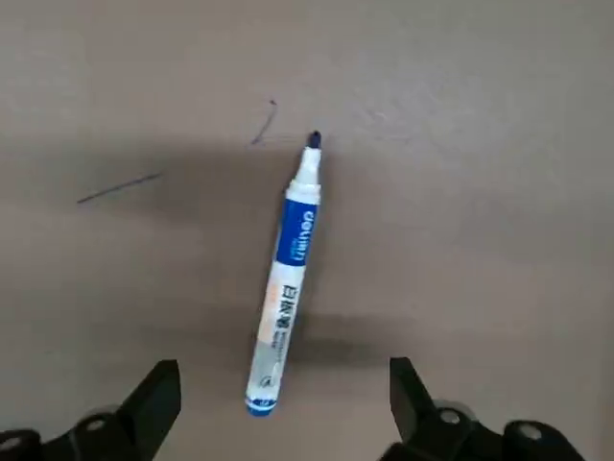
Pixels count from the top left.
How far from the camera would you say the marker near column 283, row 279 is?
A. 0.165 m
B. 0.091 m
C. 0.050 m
A
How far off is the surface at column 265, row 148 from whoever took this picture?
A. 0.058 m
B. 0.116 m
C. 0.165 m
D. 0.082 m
C
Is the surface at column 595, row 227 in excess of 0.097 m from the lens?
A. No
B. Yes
B
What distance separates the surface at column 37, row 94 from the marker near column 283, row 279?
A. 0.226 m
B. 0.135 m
B
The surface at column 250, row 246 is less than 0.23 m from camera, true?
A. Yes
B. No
A
